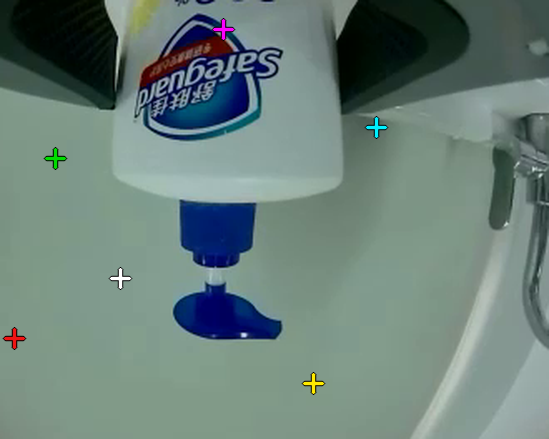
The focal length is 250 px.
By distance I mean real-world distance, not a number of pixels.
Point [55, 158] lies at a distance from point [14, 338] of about 17.3 in.
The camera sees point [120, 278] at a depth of 14.8 in.
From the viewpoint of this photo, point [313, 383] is 18.9 in away.
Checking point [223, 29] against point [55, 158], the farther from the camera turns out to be point [55, 158].
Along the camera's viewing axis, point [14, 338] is 13.6 in out.
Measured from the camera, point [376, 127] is 16.1 in away.
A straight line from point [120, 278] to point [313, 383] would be 17.4 in long.
